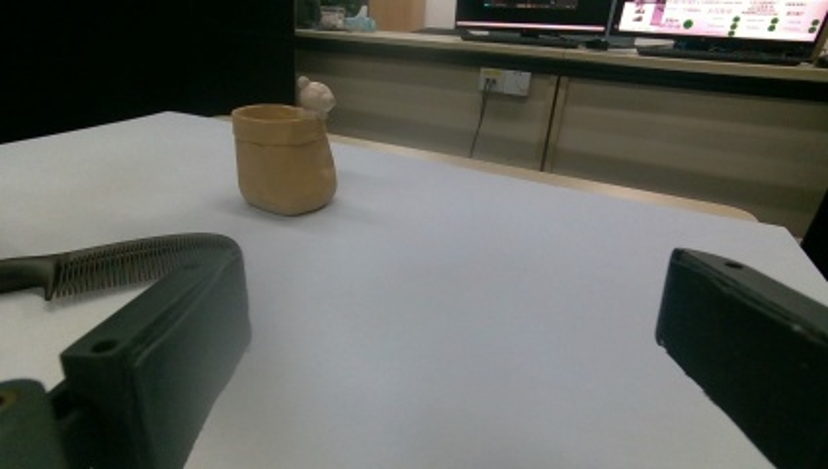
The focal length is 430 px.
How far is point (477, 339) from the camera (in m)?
0.229
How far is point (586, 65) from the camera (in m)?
1.292
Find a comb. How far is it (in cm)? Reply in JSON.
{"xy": [135, 260], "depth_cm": 26.5}
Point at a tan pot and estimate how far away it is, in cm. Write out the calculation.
Position in the image: (284, 149)
Endpoints: (236, 164), (330, 154)
Apparent size = √((330 − 236)² + (164 − 154)²) = 95 px
True size ≈ 7.7 cm
Distance from the camera = focal length × true size / apparent size = 430 × 7.7 / 95 = 34.9 cm
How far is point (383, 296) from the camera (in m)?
0.260
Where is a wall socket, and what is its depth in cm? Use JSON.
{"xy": [510, 79], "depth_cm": 139.7}
